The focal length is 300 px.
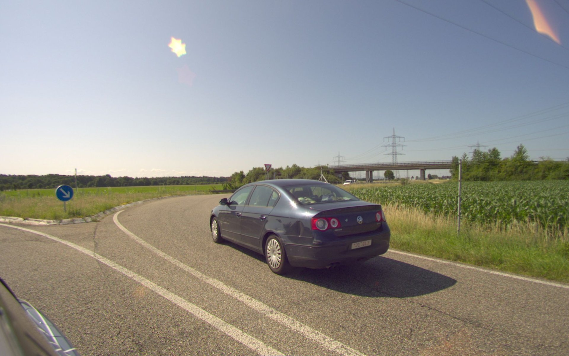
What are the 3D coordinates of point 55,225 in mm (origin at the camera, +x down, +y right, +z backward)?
(1546, -7386, -9712)

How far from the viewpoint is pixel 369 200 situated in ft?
13.4

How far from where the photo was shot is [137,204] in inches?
715

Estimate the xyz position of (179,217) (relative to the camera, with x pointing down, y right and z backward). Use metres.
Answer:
(1.59, -4.10, -11.99)

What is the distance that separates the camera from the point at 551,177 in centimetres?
7279

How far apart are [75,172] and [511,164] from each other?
314 ft

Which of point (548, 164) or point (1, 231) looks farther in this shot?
point (548, 164)

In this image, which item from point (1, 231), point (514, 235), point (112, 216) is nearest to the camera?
point (514, 235)

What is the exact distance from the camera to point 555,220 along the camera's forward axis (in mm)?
8741

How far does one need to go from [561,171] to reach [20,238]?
100147 millimetres

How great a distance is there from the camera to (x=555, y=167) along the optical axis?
74.1m

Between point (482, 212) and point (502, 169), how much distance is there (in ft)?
282

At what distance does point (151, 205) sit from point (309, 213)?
15.5 m

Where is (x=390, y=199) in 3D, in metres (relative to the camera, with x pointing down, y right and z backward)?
(0.32, 1.60, -4.29)

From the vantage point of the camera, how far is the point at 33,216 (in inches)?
415

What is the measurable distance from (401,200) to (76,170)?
2724 centimetres

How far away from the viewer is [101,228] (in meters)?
9.10

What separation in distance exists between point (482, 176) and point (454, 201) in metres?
80.2

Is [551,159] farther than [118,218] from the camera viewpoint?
Yes

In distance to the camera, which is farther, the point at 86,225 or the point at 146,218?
the point at 146,218

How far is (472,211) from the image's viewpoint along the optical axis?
1114cm

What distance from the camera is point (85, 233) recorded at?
838 cm

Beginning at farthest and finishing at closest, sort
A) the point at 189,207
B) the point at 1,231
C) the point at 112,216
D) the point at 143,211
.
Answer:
the point at 189,207 → the point at 143,211 → the point at 112,216 → the point at 1,231
